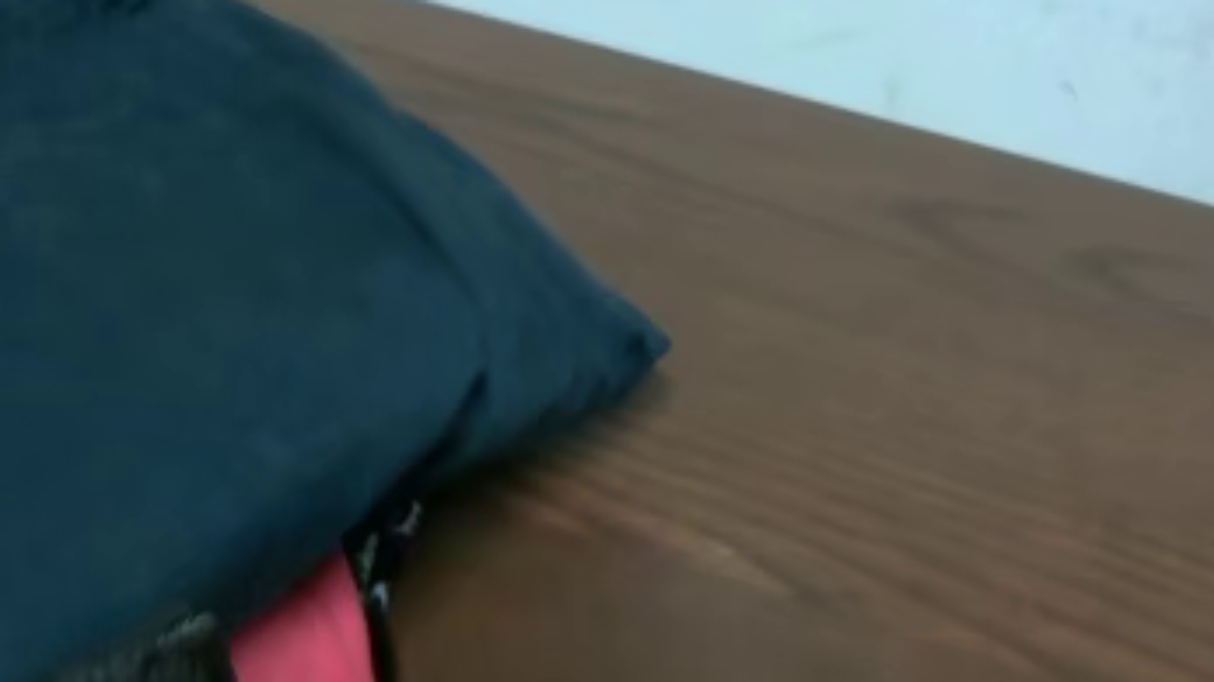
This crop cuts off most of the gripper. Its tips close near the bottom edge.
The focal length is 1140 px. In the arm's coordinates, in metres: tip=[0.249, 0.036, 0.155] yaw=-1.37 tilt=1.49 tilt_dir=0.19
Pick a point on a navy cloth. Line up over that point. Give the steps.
Navy cloth: at (99, 292)
Spot straight below the gripper: below the image
Gap right in the image ~ -0.128 m
Gap up in the image ~ 0.135 m
Image right, in the arm's axes = (cos(yaw), sin(yaw)) = (cos(-1.37), sin(-1.37)) = (0.199, -0.980)
Image up, in the arm's axes = (-sin(yaw), cos(yaw)) = (0.980, 0.199)
Move = gap right * image right + gap up * image up = -0.128 * (0.199, -0.980) + 0.135 * (0.980, 0.199) = (0.107, 0.152) m
New position = tip + move = (0.249, 0.036) + (0.107, 0.152) = (0.356, 0.188) m
Distance to move = sqrt(0.107**2 + 0.152**2) = 0.186 m
Already lined up (within 0.02 m)? 0.186 >= 0.02, so no
